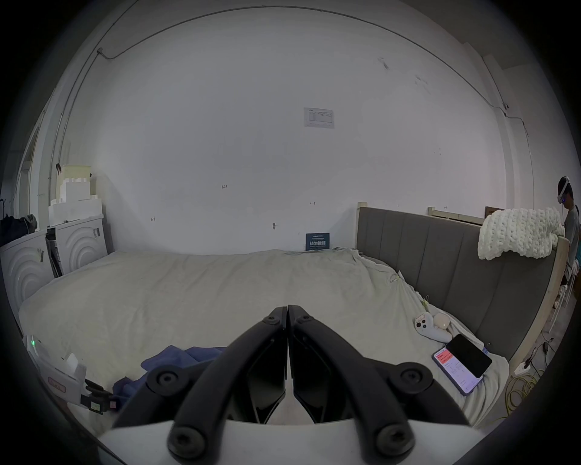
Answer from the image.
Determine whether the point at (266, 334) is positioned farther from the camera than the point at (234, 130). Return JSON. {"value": false}
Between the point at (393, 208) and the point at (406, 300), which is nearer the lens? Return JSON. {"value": "point at (406, 300)"}
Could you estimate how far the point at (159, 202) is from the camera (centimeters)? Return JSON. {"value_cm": 107.1}
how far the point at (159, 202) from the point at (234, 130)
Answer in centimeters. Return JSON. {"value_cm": 79.2}
